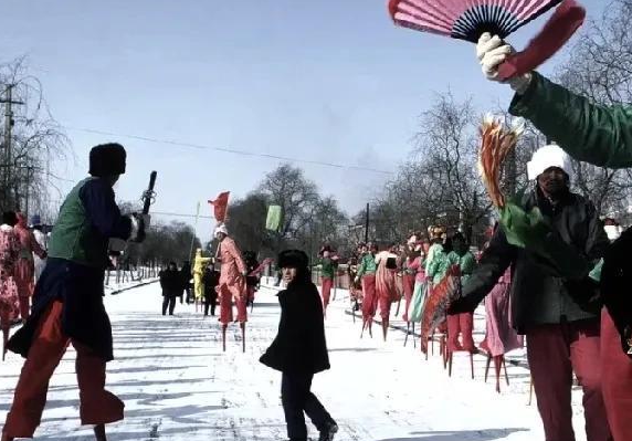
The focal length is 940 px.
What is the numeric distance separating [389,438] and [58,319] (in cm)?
363

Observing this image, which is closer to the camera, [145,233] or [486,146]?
[486,146]

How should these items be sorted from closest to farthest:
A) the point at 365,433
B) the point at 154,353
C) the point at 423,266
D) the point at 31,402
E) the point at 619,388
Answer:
1. the point at 619,388
2. the point at 31,402
3. the point at 365,433
4. the point at 154,353
5. the point at 423,266

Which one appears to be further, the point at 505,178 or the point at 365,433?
the point at 365,433

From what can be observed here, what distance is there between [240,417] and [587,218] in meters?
4.84

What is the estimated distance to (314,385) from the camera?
11.3 metres

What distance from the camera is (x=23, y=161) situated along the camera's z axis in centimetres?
3281

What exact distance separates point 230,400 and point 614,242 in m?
7.65

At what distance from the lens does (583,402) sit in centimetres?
442

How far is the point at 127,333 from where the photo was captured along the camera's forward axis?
769 inches

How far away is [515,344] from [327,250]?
733 inches

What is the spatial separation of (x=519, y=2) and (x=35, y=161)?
3180cm

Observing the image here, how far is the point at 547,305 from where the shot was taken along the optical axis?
14.9ft

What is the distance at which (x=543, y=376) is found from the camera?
4.49 meters

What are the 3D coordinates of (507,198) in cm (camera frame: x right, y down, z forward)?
(70, -8, 337)

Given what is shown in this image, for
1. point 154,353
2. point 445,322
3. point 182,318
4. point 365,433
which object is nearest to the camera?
point 365,433

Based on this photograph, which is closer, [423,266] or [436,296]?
[436,296]

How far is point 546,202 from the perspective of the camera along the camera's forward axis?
4.85 meters

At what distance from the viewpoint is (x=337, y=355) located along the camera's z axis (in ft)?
50.0

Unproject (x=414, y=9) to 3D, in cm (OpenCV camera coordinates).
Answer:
(31, -65, 290)

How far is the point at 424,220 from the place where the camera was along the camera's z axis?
42.4m

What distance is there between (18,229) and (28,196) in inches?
757

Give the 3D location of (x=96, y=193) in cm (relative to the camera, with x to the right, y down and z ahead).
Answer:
(-119, -14, 517)
